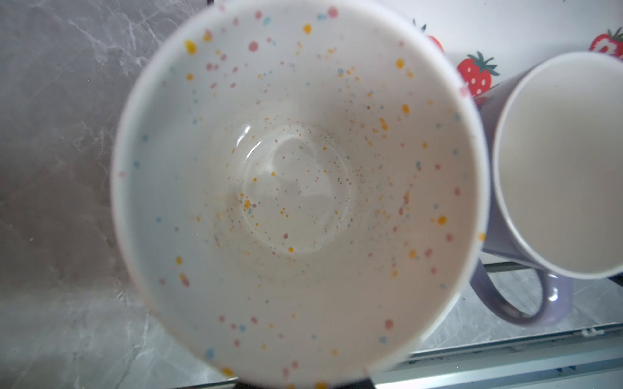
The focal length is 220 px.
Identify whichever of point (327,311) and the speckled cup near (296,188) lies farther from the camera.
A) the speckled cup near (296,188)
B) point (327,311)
A) the speckled cup near (296,188)
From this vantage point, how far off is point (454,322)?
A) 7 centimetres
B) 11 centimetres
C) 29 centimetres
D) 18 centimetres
D) 18 centimetres
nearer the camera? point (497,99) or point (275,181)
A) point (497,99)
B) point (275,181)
A) point (497,99)
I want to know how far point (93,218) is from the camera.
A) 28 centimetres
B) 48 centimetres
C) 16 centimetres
C) 16 centimetres
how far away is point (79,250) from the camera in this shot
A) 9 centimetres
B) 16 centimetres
B) 16 centimetres
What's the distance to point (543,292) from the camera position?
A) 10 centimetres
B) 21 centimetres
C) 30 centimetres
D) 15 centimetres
A) 10 centimetres
